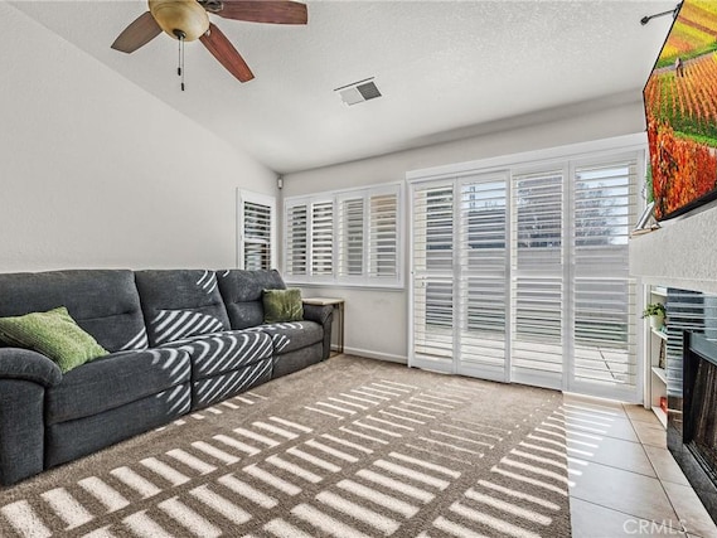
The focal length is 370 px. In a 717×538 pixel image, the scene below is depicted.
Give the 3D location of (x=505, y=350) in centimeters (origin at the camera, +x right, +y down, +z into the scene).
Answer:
(136, 75, 343)

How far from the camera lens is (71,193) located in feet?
9.87

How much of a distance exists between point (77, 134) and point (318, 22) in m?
2.21

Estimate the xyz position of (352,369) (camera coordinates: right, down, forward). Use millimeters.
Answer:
(-71, 1059, 3875)

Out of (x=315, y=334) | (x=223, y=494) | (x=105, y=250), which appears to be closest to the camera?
(x=223, y=494)

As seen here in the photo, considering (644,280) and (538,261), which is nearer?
(644,280)

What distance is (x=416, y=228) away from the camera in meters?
3.95

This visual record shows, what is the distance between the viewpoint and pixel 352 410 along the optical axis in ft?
9.23

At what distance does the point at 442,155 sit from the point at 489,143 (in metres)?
0.48

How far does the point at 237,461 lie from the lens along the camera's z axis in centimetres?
203

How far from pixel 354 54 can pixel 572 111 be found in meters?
1.90

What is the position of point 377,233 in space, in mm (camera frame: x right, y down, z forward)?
(216, -412, 4303)

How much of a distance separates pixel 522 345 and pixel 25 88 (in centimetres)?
456

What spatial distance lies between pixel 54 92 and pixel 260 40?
68.1 inches

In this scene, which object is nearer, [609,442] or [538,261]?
[609,442]

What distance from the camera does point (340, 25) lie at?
8.31 feet

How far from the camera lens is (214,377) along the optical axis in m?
2.86

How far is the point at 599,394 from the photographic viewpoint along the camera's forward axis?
3.05 m

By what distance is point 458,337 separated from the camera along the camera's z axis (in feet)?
12.1

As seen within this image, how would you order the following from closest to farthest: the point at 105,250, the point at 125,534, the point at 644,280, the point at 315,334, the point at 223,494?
the point at 125,534 → the point at 223,494 → the point at 644,280 → the point at 105,250 → the point at 315,334

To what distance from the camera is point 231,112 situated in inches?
146

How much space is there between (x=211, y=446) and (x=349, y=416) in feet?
3.16

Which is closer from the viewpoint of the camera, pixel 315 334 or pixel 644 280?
pixel 644 280
